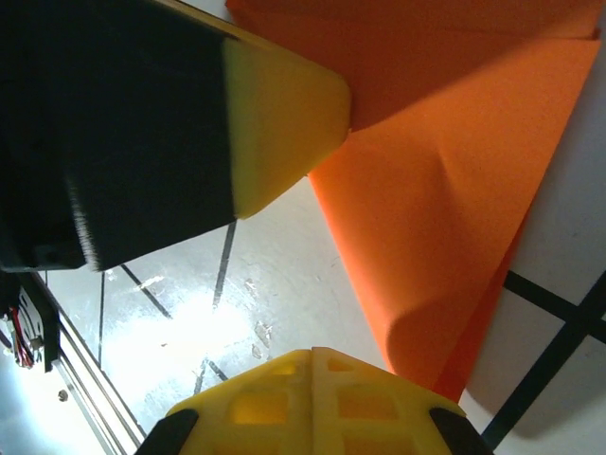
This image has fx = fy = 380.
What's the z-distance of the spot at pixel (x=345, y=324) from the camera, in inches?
Roughly 4.4 inches.
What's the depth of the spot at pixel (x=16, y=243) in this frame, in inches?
Estimated at 3.1 inches.
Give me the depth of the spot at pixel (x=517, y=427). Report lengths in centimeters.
It's about 8.4 centimeters away.
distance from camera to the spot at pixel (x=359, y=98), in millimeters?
94 millimeters from the camera.
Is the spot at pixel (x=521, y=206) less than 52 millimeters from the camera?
No.
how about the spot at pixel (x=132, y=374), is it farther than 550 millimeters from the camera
No.
